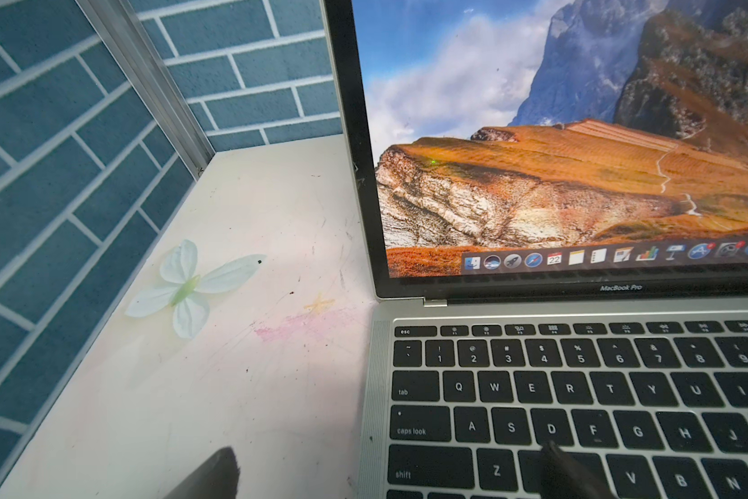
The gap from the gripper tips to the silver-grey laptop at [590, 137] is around 0.144 metres.
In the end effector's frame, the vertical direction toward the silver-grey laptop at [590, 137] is up.
